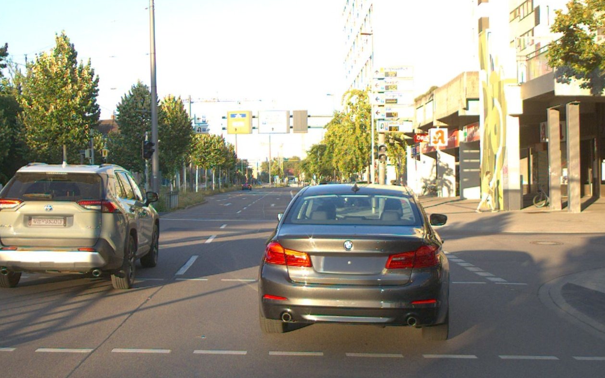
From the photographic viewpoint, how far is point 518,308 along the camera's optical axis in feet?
31.6

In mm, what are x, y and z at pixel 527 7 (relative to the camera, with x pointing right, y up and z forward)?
(21586, 16600, 75242)

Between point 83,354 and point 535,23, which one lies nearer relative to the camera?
point 83,354

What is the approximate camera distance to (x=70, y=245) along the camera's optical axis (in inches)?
377

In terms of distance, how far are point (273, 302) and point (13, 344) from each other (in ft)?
8.09

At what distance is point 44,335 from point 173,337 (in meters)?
1.28

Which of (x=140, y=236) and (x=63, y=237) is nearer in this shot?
(x=63, y=237)

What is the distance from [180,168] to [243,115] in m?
7.45

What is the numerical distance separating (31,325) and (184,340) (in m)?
1.78

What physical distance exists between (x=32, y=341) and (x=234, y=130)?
6109 centimetres

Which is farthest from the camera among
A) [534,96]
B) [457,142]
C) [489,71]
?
[457,142]

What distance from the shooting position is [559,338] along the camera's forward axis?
25.9 ft

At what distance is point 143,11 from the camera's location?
37703mm

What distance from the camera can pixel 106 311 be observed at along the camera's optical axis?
891 cm

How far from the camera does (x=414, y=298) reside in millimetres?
6572

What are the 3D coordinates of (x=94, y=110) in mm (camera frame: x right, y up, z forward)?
(-7716, 2759, 28576)

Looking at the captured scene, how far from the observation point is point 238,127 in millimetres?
67991

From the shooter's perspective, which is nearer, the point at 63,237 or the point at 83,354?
the point at 83,354

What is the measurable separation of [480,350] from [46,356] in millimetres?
3910

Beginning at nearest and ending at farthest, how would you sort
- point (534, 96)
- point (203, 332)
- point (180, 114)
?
point (203, 332)
point (534, 96)
point (180, 114)

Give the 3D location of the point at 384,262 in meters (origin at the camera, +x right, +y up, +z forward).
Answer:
(0.69, -0.60, 6.69)

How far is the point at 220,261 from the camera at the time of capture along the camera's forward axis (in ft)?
46.7

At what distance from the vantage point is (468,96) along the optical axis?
41.1 metres
